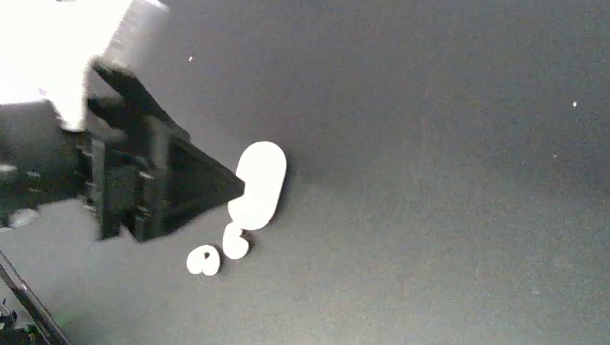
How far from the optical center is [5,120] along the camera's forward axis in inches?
8.08

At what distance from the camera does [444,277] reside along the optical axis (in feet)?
0.854

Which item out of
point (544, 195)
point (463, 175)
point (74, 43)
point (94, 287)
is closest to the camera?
point (74, 43)

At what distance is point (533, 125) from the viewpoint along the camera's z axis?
0.253 m

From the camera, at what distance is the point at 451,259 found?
261 millimetres

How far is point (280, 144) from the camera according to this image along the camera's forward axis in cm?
35.2

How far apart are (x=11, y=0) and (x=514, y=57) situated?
26.11 inches

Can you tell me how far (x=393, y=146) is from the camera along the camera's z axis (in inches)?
11.72

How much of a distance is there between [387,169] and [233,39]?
214 millimetres

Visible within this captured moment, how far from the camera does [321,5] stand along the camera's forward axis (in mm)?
365

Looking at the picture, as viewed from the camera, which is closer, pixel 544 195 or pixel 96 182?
pixel 96 182

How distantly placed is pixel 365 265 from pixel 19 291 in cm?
43.8

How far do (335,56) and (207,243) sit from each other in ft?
0.604

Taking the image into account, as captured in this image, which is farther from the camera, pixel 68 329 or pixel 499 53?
pixel 68 329

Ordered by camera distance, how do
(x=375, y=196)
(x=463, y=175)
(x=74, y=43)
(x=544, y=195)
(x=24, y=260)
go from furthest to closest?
(x=24, y=260), (x=375, y=196), (x=463, y=175), (x=544, y=195), (x=74, y=43)

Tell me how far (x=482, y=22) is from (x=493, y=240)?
13.9cm

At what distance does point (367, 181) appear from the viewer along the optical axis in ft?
0.992

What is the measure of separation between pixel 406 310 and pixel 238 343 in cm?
13.0

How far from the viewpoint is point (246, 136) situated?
37.4cm

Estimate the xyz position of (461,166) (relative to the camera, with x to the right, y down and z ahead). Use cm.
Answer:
(9.4, -0.4, 27.0)

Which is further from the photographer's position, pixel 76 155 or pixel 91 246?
pixel 91 246

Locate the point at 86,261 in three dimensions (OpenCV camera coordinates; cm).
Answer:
(-22.7, 9.3, 45.5)

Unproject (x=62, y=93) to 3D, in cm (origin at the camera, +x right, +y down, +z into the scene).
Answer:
(-11.9, -3.9, 21.0)
